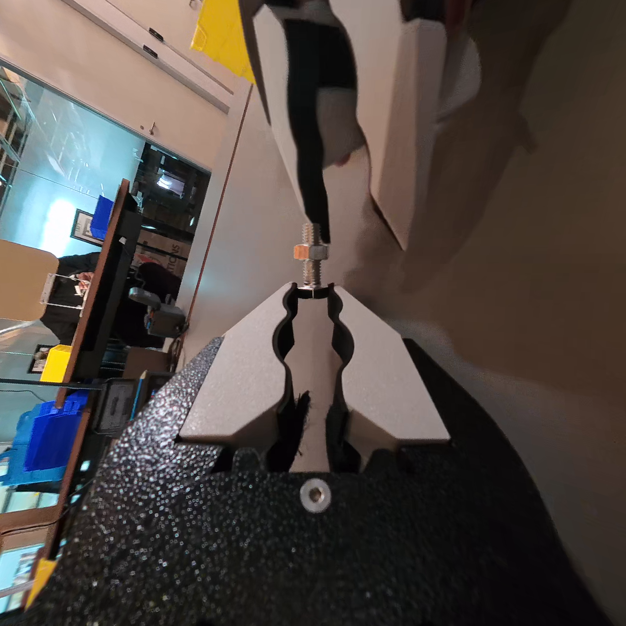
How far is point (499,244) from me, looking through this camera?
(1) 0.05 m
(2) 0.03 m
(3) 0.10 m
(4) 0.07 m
(3)

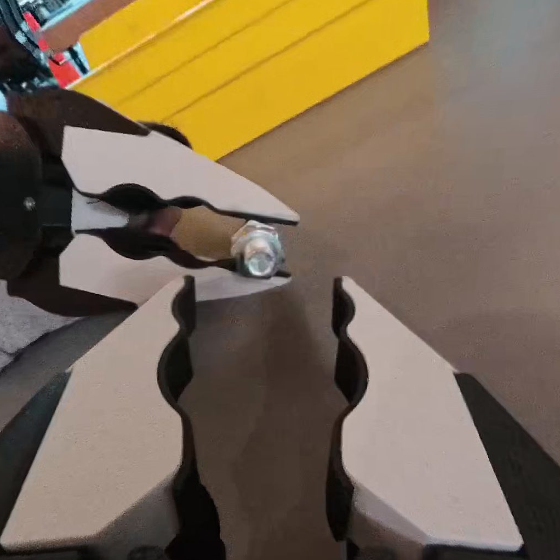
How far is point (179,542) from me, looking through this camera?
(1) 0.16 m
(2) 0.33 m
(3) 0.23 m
(1)

